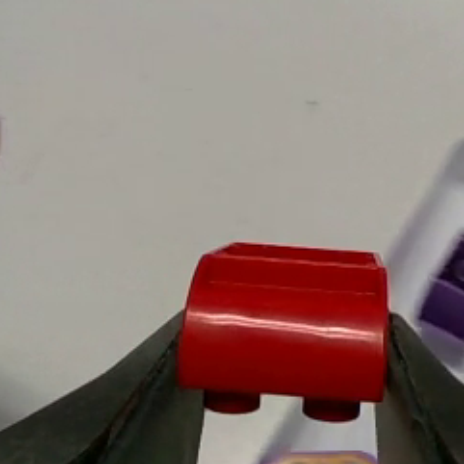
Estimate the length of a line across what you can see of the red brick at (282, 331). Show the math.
True size ≈ 3.1 cm
Edge pixels: (181, 324), (387, 339)
Size in the image = √((387 - 181)² + (339 - 324)²) = 207 px
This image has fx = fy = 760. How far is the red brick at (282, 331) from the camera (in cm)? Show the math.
Distance = focal length × true size / size in the image = 760 × 3.1 / 207 = 11.4 cm
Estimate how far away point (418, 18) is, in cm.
57.0
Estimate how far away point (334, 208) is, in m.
0.469
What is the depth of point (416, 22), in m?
0.567
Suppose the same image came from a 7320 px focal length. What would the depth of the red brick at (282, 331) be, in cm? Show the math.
Distance = focal length × true size / size in the image = 7320 × 3.1 / 207 = 109.6 cm
